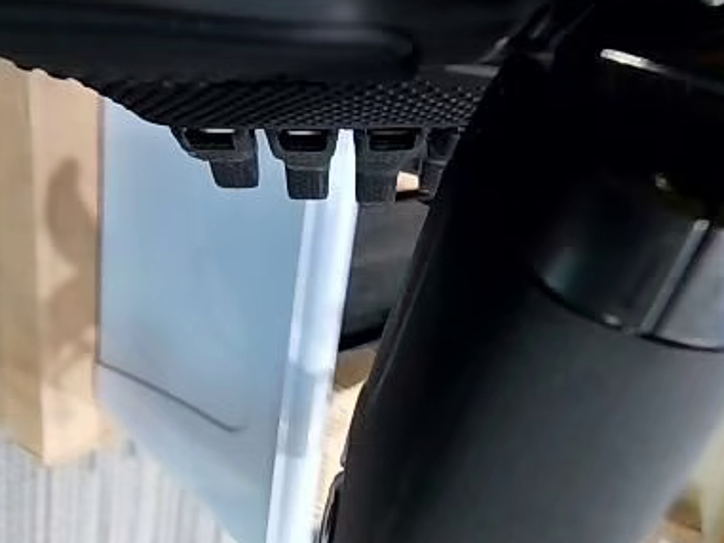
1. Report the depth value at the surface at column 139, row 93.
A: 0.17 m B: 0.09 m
B
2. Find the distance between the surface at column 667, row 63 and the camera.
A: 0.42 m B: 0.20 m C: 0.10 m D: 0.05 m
D
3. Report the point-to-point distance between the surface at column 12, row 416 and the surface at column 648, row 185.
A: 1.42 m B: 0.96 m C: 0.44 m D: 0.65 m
D
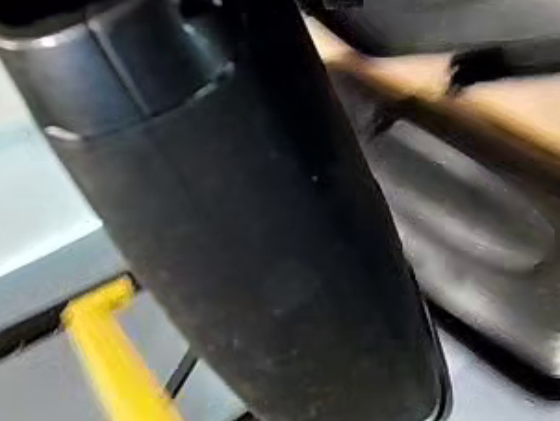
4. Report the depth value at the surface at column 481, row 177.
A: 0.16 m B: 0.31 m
B
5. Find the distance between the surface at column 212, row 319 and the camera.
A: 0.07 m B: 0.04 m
A
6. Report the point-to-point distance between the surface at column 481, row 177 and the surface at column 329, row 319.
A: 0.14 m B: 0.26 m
B
